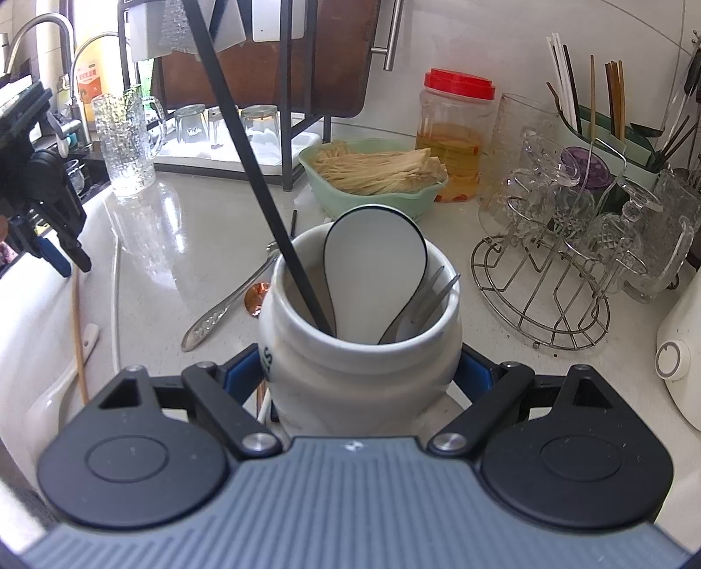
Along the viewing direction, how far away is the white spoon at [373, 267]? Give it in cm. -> About 12.1 cm from the camera.
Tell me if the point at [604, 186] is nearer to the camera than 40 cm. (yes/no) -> Yes.
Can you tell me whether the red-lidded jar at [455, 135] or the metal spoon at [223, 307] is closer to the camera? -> the metal spoon
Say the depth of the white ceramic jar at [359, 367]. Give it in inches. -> Its depth is about 3.4 in.
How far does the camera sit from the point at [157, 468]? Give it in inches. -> It's roughly 1.6 in from the lens.
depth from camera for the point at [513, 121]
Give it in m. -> 0.332 m.
